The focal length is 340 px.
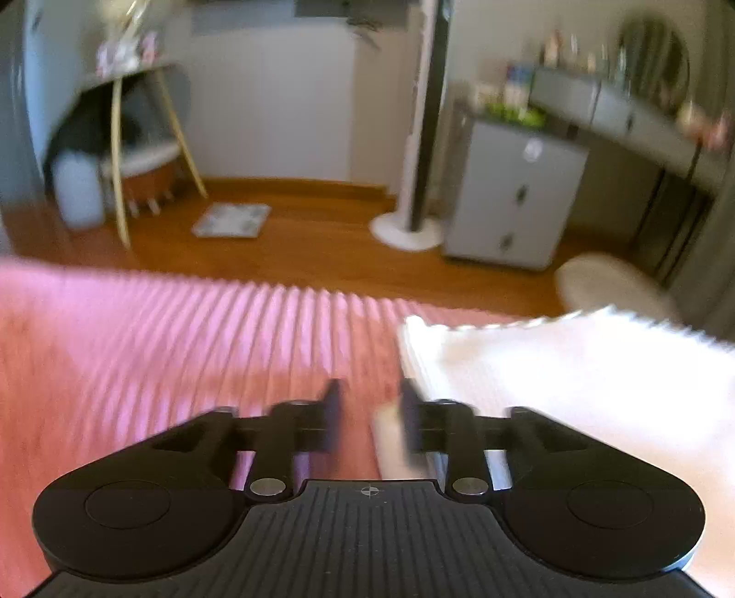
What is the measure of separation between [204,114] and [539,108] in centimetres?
143.8

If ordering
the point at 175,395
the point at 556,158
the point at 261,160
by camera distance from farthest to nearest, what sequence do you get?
1. the point at 261,160
2. the point at 556,158
3. the point at 175,395

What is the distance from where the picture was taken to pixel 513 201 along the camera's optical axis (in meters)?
1.003

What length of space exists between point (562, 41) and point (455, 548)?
61.56 inches

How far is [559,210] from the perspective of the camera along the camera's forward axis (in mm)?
1001

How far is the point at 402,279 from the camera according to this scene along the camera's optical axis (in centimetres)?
113.0

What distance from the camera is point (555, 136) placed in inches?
34.20

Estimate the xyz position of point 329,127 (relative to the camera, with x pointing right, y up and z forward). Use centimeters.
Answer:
(-17.2, 75.2, 135.1)

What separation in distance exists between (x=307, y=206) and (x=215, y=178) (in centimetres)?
51.9

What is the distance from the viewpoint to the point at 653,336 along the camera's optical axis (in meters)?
0.187

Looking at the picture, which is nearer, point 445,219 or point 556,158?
point 556,158

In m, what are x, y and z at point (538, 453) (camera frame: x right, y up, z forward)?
(0.039, -0.035, 0.068)

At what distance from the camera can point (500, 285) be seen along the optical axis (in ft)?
3.808

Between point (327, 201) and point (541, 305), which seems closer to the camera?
point (541, 305)

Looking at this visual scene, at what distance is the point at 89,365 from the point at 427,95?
3.647ft

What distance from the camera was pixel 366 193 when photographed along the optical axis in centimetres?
153.7

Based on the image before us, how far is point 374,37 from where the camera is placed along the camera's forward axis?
1.074 m

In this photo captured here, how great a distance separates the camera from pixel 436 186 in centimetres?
122.7

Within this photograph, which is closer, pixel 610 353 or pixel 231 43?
pixel 610 353

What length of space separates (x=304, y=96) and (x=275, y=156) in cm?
31.6

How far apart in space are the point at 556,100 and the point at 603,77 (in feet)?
1.294

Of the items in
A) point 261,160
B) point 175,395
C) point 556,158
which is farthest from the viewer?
point 261,160

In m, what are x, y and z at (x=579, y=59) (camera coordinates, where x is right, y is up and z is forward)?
(0.848, 0.981, 0.927)
